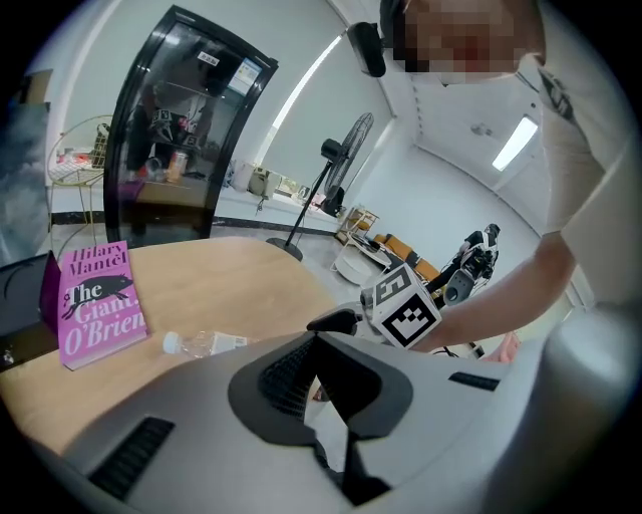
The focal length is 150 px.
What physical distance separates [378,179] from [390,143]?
72.4cm

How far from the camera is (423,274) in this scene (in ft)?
8.76

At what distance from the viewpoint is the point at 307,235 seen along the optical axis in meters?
2.34

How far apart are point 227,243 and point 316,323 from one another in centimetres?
39.6

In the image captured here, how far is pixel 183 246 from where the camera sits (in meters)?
0.34

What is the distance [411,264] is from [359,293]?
1.94m

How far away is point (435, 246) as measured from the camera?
8.798ft

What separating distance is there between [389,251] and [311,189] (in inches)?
76.23

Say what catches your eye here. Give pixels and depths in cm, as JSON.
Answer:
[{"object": "standing fan", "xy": [330, 176], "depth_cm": 122.5}]

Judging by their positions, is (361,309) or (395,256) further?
(395,256)

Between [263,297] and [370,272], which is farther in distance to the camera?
[370,272]

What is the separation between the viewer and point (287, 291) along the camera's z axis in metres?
0.44

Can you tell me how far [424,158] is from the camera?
2612 mm

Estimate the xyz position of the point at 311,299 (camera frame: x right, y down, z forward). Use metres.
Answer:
(-0.019, 0.134, 0.461)

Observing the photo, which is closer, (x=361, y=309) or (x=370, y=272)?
(x=361, y=309)

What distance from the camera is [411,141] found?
8.352 ft

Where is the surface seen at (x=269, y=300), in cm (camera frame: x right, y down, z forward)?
(-12.4, 11.4, 37.4)

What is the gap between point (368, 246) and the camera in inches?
65.84
